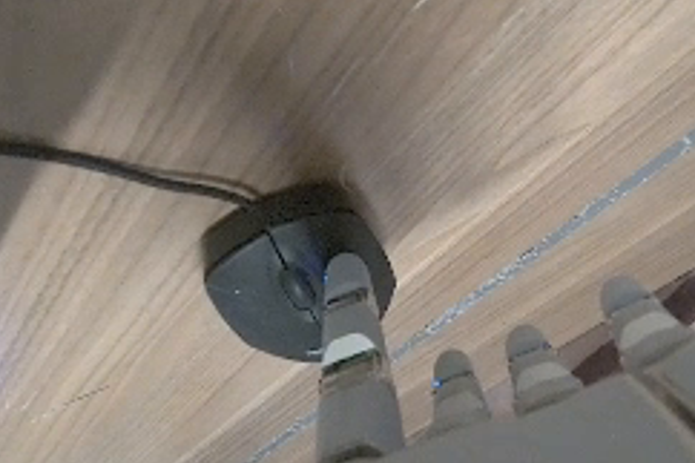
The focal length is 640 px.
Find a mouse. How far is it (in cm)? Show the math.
Location: (277, 237)
Edge pixels: (224, 320), (366, 222)
Apparent span = sqrt((366 - 224)^2 + (320 - 222)^2) = 173 px
Physical span ≈ 5.5 cm
Depth = focal length * physical span / apparent span = 640 * 5.5 / 173 = 20.3 cm
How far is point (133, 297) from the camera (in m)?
0.221
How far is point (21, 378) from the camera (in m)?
0.242
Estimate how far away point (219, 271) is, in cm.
19.3
